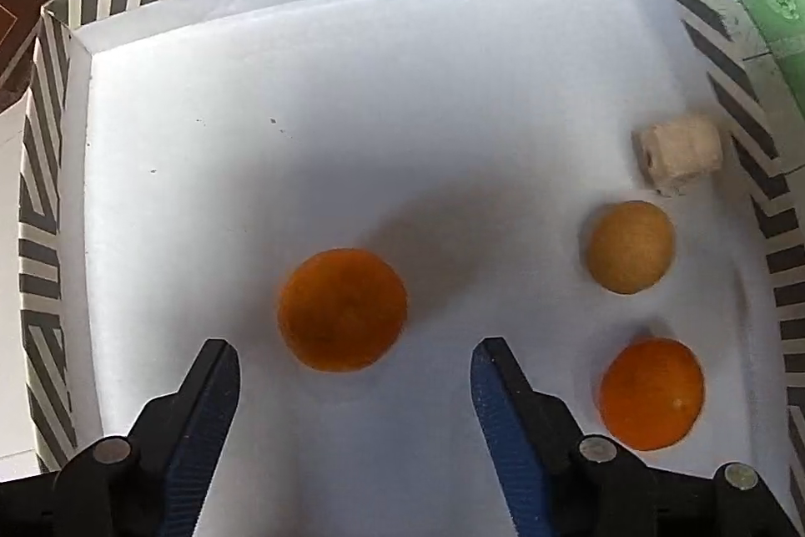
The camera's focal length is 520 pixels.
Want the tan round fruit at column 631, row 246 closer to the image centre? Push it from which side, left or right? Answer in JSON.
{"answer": "right"}

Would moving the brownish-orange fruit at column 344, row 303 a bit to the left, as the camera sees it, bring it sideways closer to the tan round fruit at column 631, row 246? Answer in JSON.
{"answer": "no"}

